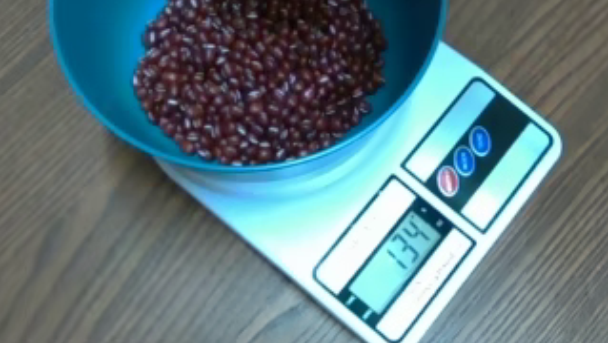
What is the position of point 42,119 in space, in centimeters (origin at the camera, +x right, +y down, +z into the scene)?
(-14.9, -3.0, 36.2)

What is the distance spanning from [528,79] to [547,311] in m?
0.133

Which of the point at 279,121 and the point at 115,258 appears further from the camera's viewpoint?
the point at 115,258

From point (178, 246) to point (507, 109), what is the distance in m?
0.191

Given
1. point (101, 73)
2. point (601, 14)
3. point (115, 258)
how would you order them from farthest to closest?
point (601, 14) → point (115, 258) → point (101, 73)

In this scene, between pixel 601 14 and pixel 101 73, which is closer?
pixel 101 73

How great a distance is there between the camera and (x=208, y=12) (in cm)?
31.8

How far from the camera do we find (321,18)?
313 millimetres

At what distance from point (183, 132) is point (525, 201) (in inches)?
6.95

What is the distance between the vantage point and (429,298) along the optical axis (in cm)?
30.2

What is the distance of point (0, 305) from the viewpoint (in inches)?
12.88

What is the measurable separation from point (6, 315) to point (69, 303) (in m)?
0.033

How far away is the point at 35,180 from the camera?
0.350 m

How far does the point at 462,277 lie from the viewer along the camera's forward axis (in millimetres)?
305

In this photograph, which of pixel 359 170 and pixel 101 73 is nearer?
pixel 101 73

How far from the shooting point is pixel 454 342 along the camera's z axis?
30.9cm

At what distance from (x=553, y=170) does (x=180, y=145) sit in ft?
0.659

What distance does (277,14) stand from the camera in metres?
0.313

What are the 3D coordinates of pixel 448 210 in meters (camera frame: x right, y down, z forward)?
(0.074, 0.020, 0.314)

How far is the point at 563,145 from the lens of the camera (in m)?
0.341

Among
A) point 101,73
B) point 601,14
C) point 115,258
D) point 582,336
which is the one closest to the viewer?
point 101,73

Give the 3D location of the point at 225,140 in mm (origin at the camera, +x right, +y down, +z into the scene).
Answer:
(-36, -15, 295)

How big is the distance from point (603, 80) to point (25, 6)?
0.348m
